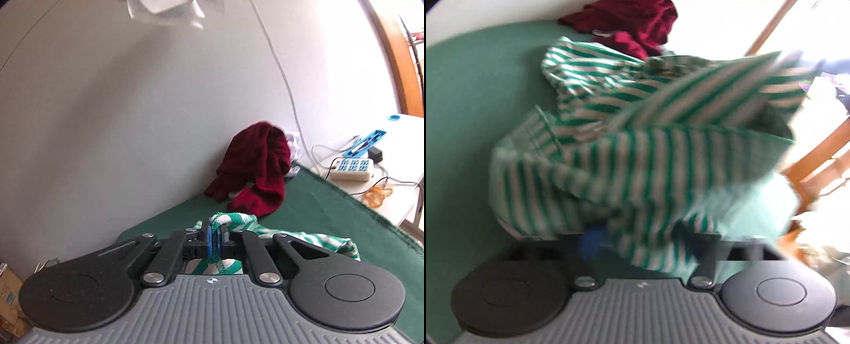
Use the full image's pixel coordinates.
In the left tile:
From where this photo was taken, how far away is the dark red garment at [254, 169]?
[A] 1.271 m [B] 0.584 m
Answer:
B
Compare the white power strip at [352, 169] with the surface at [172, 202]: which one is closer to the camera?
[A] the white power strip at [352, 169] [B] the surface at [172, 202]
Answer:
A
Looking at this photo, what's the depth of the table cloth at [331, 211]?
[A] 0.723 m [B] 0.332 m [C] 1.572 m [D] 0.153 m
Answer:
B
